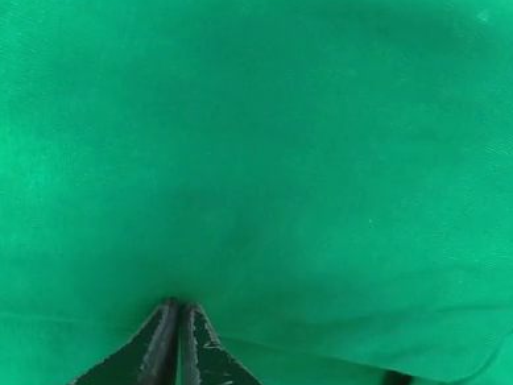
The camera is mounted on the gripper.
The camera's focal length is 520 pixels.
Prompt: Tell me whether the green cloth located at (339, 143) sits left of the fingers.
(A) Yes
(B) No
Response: B

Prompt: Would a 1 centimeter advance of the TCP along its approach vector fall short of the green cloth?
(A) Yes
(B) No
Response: A

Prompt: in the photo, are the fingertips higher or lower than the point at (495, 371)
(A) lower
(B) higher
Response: B

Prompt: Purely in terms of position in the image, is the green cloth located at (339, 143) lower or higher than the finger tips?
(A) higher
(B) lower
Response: A

